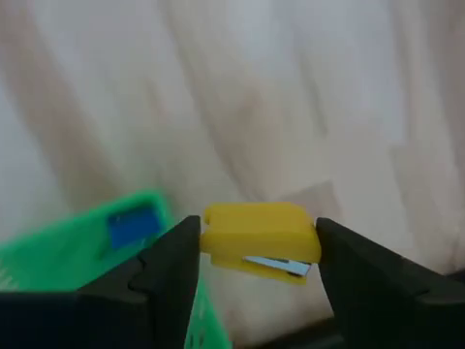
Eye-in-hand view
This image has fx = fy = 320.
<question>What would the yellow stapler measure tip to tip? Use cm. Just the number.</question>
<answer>3.5</answer>
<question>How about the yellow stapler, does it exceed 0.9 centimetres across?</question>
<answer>yes</answer>
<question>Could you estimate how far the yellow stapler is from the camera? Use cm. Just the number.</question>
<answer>9.0</answer>
